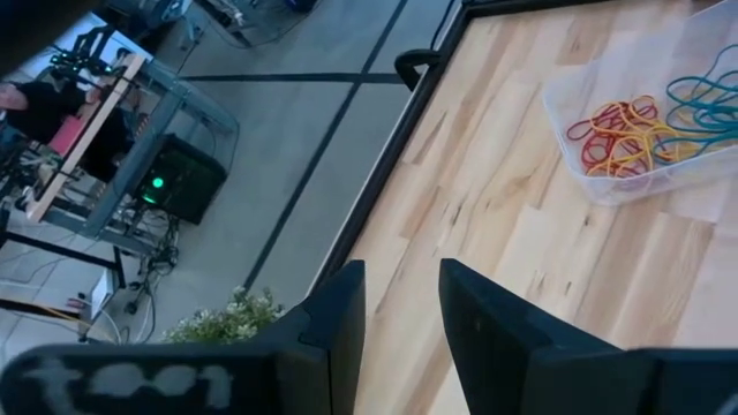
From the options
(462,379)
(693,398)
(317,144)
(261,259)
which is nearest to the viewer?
(693,398)

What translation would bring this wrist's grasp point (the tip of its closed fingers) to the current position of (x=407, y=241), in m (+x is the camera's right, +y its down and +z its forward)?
(0.042, 0.025, 0.433)

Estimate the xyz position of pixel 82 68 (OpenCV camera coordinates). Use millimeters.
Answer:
(-1935, -955, 2467)

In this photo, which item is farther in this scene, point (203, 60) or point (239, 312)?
point (203, 60)

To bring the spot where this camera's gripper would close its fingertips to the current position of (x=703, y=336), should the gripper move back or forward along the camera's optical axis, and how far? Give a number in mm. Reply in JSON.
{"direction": "forward", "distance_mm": 209}

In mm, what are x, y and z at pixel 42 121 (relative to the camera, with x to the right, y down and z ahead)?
(-2112, -575, 2364)

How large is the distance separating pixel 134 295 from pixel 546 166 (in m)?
3.24

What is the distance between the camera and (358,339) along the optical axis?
0.280ft

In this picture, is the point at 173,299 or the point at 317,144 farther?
the point at 173,299

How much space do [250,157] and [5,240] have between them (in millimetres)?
1751

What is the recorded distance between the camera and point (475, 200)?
50.6 centimetres

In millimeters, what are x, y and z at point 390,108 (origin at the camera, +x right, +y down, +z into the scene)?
(100, -558, 2033)

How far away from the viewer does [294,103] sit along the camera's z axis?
8.814ft

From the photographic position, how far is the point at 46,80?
2362 millimetres

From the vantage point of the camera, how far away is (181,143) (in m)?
2.68

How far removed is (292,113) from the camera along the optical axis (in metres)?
2.65

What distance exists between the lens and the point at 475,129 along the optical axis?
55.7 cm

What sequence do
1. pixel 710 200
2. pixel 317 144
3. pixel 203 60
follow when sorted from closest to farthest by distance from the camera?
1. pixel 710 200
2. pixel 317 144
3. pixel 203 60

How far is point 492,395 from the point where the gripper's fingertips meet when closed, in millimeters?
43

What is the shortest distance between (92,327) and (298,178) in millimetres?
2079

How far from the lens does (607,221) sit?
40.1cm

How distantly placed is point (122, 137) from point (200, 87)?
1712 millimetres

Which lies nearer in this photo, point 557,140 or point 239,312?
point 239,312

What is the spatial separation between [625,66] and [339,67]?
2274 millimetres

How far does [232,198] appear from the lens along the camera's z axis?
265.2 centimetres

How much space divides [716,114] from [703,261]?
0.520ft

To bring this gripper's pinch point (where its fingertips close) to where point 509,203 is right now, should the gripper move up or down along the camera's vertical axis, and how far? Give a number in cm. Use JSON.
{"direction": "up", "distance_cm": 2.9}
